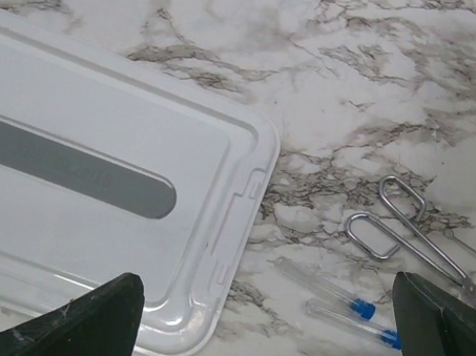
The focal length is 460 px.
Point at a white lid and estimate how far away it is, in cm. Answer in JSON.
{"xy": [50, 170], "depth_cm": 33.6}
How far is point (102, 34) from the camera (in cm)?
39.3
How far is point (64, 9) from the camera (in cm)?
39.2
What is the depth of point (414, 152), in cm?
42.5
